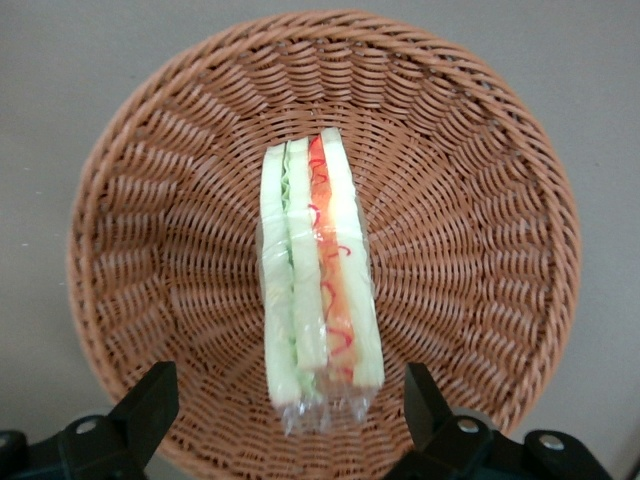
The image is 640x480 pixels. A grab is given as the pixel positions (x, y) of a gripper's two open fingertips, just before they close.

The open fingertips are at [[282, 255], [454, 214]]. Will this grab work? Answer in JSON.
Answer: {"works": false, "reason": "finger_hits_object"}

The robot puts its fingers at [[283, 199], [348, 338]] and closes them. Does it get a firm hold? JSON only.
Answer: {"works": false, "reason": "finger_hits_object"}

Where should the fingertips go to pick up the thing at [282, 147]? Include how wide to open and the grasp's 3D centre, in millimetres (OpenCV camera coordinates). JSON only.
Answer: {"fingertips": [[238, 275], [392, 252]], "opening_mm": 75, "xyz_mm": [-4, 9, 186]}

